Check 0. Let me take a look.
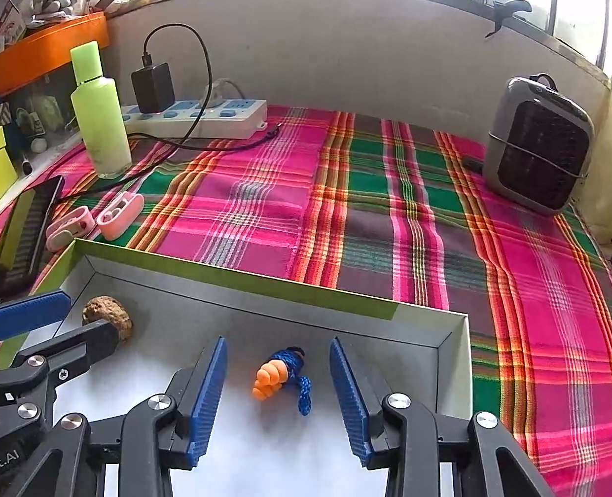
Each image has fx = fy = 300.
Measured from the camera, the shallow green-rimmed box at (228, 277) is 151 mm away.
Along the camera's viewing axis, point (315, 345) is 156 mm out.
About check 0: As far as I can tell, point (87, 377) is 129 mm from the camera.
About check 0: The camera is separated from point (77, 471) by 39 mm.
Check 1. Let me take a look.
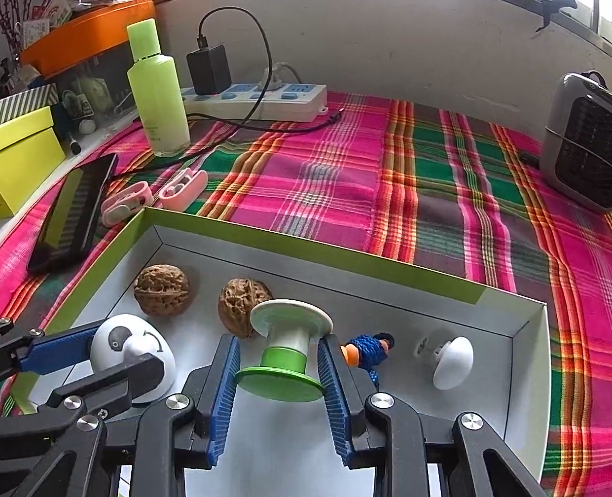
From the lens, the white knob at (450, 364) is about 114 mm away.
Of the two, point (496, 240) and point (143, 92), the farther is point (143, 92).
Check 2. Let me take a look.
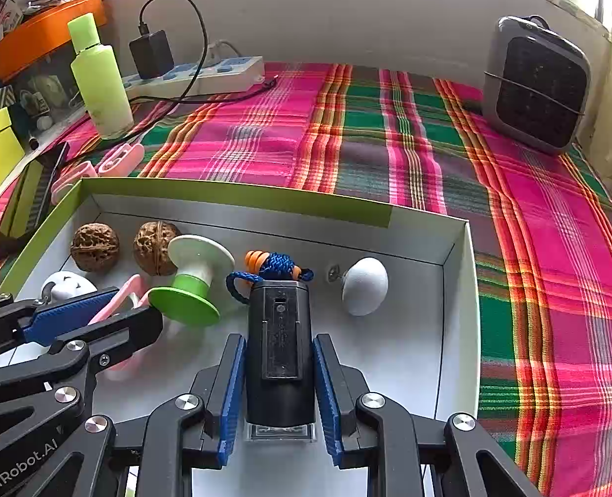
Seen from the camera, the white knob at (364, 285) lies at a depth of 123 mm.
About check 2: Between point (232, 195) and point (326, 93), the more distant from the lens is point (326, 93).
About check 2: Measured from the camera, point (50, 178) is 219 mm away.
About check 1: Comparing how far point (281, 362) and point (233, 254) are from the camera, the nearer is point (281, 362).
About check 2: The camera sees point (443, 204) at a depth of 186 mm.
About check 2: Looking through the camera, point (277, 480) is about 92 mm away.
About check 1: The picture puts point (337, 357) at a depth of 100 mm.
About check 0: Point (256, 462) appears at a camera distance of 112 mm.
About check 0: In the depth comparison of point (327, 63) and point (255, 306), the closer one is point (255, 306).
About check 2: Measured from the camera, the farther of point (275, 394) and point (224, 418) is point (275, 394).
